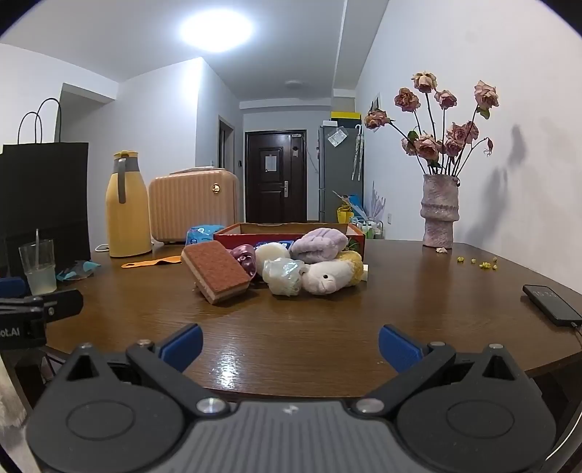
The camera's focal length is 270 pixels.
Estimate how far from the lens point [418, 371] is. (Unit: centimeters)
6.9 centimeters
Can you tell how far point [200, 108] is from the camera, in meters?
2.751 meters
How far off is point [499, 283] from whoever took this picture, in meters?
0.436 meters
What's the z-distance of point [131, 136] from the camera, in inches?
108.1 inches
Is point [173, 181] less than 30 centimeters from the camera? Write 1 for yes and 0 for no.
0
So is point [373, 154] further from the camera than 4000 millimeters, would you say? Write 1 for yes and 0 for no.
0
